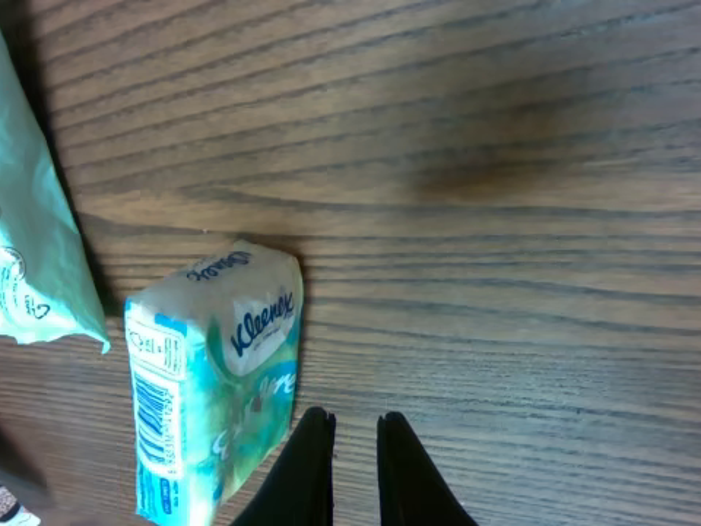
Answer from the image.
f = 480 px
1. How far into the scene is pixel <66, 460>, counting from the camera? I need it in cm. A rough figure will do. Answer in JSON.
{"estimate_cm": 23}
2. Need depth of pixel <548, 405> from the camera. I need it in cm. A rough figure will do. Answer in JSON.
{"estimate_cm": 14}
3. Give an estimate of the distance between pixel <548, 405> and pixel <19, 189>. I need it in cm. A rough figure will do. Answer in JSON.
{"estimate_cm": 18}
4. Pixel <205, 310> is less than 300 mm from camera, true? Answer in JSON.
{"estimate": true}
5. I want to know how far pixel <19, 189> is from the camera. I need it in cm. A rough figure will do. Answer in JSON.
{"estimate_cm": 16}
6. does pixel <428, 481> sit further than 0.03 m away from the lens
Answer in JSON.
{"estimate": true}
